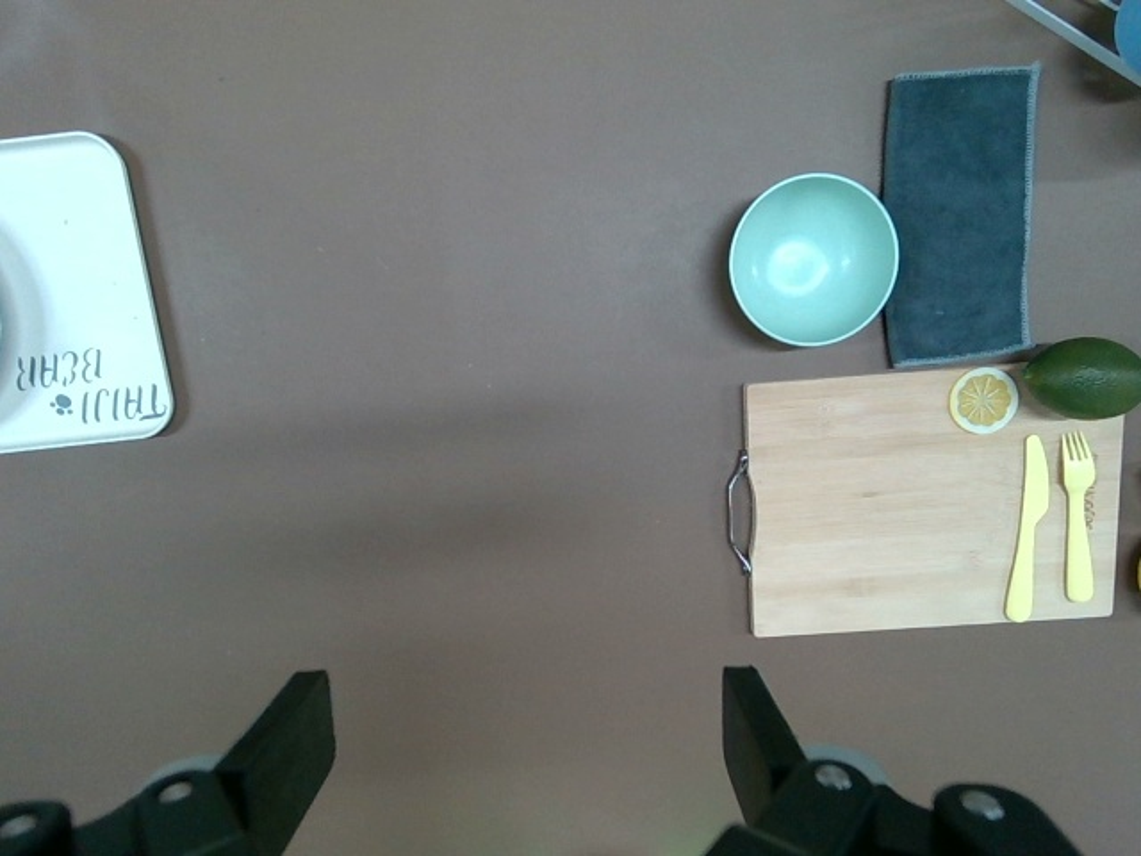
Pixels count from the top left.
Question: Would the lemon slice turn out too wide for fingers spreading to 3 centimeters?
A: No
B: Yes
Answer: B

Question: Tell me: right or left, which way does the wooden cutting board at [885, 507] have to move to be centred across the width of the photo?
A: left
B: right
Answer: A

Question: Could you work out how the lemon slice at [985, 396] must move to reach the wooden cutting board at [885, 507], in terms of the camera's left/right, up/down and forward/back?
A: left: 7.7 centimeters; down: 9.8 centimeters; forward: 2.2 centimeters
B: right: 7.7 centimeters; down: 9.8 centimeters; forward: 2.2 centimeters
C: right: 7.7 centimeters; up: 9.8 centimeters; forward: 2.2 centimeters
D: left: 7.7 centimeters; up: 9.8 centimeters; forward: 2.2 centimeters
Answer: A

